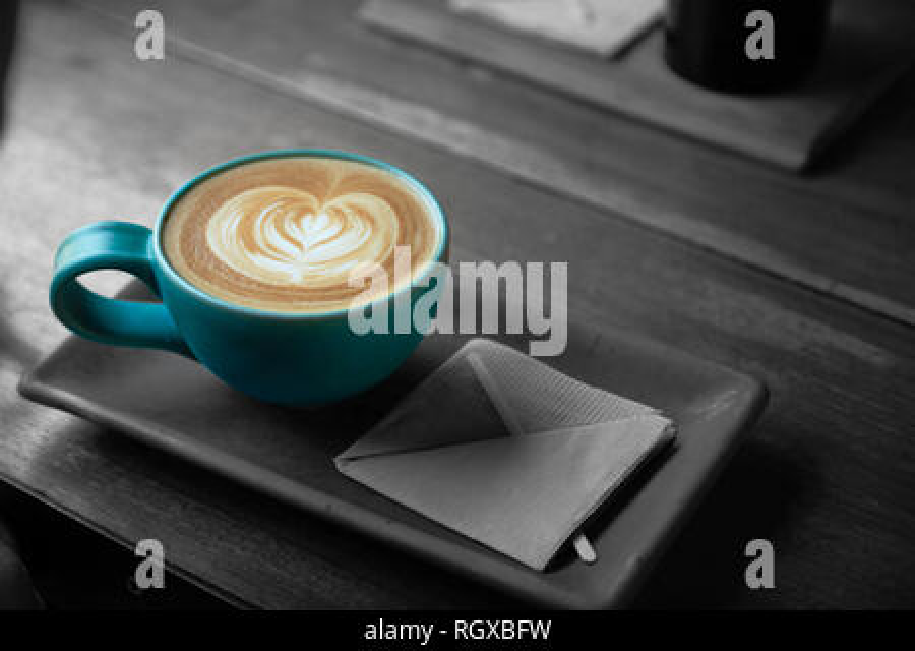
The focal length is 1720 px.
From the lens, the folded napkin at column 507, row 450 is about 0.56 m away.
The actual length of the teal coffee cup at column 234, row 326 is close to 0.12 m.
